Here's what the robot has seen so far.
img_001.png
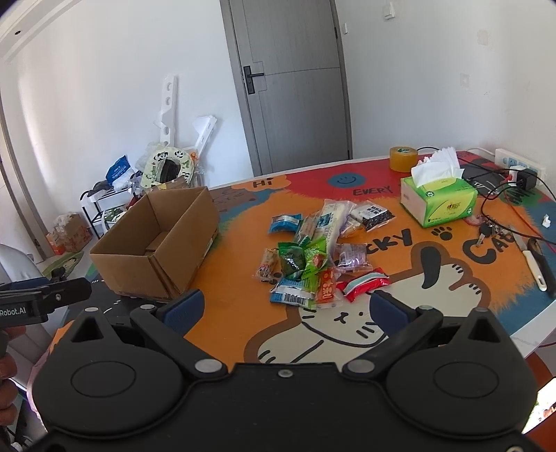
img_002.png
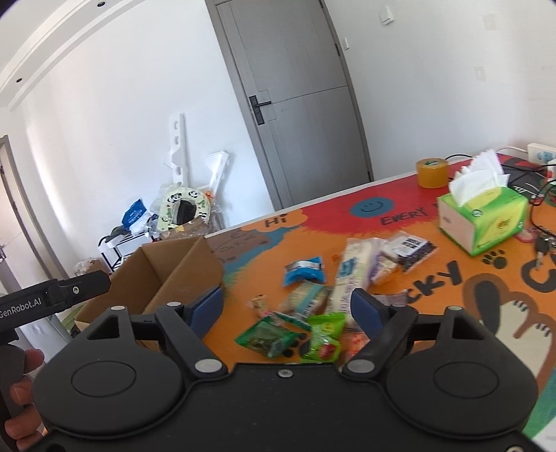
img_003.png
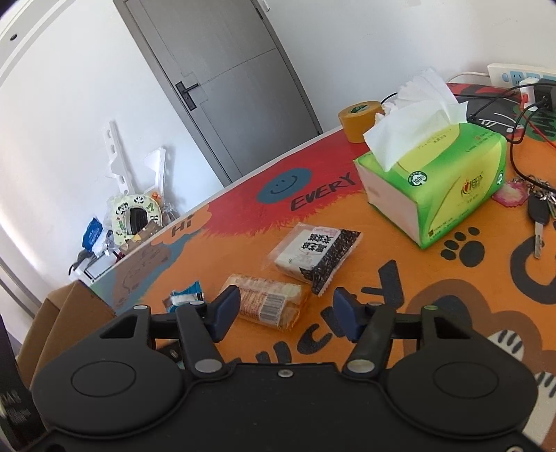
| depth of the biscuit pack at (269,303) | 20.6 cm |
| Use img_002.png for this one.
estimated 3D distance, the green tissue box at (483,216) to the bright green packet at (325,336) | 25.6 cm |
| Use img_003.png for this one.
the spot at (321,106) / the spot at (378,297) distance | 168.8 cm |
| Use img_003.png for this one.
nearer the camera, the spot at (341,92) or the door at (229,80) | the spot at (341,92) |
